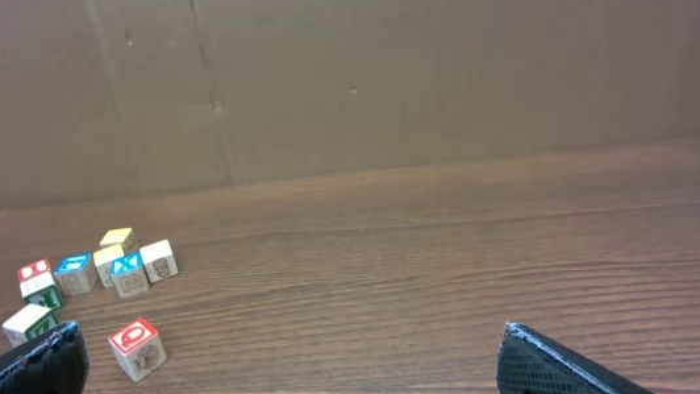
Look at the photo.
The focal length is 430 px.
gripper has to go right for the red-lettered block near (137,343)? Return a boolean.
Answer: false
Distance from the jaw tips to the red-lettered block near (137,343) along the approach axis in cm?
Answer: 17.9
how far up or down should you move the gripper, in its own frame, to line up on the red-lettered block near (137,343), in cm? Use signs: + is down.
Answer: 17.6
